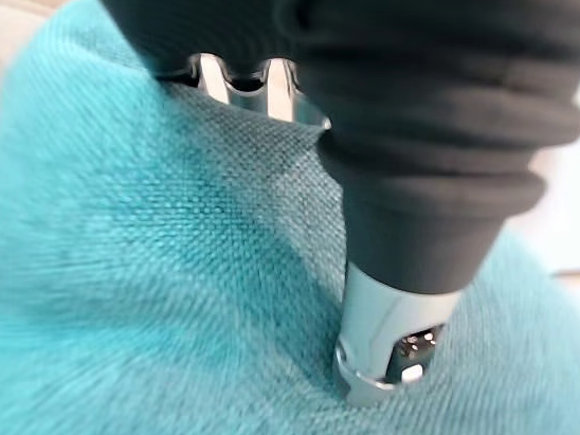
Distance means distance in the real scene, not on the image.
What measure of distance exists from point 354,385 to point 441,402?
29mm

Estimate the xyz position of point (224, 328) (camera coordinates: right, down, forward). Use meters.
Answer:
(-0.019, 0.032, 0.090)

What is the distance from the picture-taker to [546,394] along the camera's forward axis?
0.092 meters

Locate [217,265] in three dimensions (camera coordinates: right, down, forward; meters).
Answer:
(-0.020, 0.013, 0.089)

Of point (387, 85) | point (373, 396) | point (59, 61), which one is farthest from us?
point (59, 61)

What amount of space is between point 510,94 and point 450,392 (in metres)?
0.082

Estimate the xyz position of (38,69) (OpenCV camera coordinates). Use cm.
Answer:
(-8.4, -4.9, 11.5)

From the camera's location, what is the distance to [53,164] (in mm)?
106

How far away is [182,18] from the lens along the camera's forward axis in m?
0.067

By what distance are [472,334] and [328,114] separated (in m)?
0.084

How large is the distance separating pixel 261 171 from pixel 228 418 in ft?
0.230

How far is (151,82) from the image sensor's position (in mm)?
105

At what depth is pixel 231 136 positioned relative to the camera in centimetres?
9.5

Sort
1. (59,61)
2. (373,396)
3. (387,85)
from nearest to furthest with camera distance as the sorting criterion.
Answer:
(387,85) < (373,396) < (59,61)

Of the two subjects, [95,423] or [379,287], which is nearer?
[379,287]

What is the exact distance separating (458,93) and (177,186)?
0.073 m

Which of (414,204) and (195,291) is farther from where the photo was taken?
(195,291)

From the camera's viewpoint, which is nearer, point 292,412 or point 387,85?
point 387,85

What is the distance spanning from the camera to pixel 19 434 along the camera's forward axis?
0.086 meters

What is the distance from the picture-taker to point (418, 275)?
6.2 cm

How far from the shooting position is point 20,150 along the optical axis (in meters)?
0.109

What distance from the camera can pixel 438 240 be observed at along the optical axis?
0.188ft

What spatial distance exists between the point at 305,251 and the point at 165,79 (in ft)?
0.217
